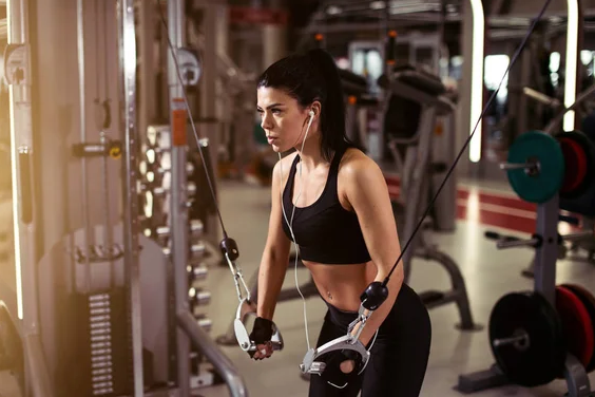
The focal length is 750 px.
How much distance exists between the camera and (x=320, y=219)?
1848mm

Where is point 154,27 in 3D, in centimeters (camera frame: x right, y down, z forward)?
(-108, -129, 568)

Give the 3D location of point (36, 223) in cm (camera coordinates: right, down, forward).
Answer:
(-113, 11, 323)

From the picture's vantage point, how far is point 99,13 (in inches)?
125

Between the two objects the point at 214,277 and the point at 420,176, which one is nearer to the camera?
the point at 420,176

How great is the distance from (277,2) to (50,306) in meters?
13.5

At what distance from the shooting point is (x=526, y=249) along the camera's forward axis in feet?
21.7

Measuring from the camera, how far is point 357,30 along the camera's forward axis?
1402cm

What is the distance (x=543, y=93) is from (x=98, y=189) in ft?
22.0

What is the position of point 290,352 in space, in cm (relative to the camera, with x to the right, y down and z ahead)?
(-4, 84, 410)

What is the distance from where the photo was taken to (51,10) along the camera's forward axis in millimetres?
3110

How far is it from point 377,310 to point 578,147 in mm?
2002

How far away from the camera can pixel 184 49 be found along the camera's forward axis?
3.16m

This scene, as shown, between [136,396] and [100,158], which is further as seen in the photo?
[100,158]

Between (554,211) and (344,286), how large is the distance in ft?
6.06

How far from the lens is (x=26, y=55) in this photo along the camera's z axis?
8.99 ft

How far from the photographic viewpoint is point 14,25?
273 cm

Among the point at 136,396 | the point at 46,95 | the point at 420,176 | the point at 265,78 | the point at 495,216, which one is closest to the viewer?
the point at 265,78

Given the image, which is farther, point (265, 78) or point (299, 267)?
point (299, 267)

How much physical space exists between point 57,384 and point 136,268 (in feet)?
3.04

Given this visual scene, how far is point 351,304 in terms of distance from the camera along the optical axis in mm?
1923

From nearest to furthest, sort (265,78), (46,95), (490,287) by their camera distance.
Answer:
(265,78) → (46,95) → (490,287)

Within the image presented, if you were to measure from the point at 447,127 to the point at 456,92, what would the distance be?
1.56ft
